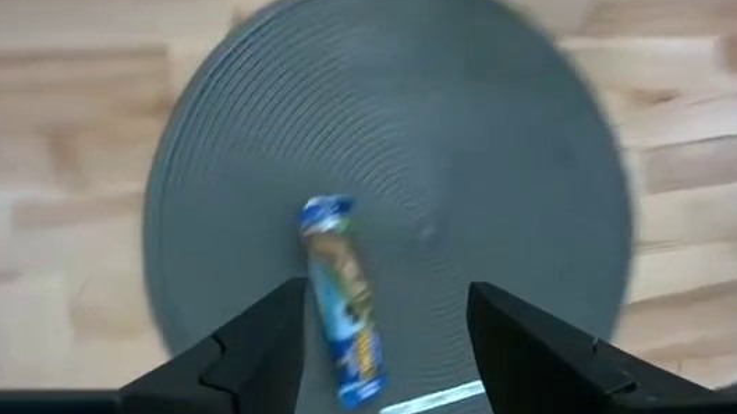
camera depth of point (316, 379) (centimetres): 31.1
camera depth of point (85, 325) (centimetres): 26.6
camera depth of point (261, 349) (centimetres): 6.7
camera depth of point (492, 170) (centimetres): 35.7
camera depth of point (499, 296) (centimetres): 9.1
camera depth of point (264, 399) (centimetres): 6.6
